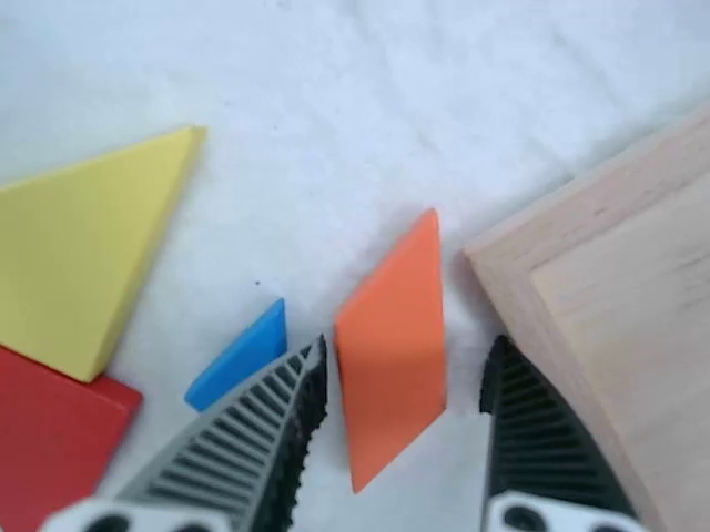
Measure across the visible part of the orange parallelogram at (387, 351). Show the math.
Actual span: about 2.6 cm
Endpoints: (338, 354), (445, 348)
Apparent span = sqrt((445 - 338)^2 + (354 - 348)^2) = 107 px
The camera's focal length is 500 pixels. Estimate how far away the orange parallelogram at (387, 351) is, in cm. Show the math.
Distance = focal length * actual span / apparent span = 500 * 2.6 / 107 = 12.1 cm
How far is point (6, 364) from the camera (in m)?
0.12
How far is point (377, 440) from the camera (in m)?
0.13
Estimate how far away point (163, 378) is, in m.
0.13
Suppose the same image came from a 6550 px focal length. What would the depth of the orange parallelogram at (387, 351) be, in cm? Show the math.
Distance = focal length * actual span / apparent span = 6550 * 2.6 / 107 = 159.2 cm
